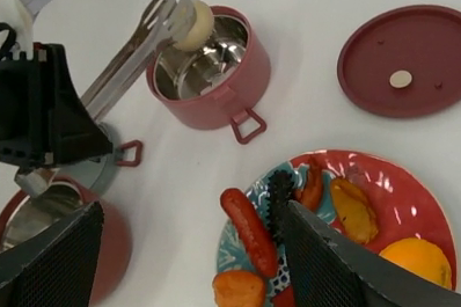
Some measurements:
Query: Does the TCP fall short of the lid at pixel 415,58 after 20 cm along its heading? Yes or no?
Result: Yes
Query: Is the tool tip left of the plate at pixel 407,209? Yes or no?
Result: Yes
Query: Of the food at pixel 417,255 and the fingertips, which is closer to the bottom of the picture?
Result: The food at pixel 417,255 is closer to the bottom edge than the fingertips.
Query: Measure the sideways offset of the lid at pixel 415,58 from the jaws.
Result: From here, 23.2 cm to the right.
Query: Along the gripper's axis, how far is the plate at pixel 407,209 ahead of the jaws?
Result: Something like 13.1 cm.
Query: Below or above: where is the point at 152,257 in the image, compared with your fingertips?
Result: In the image, the point at 152,257 is below the fingertips.
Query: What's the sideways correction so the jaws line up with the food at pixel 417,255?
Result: 17.3 cm to the right.
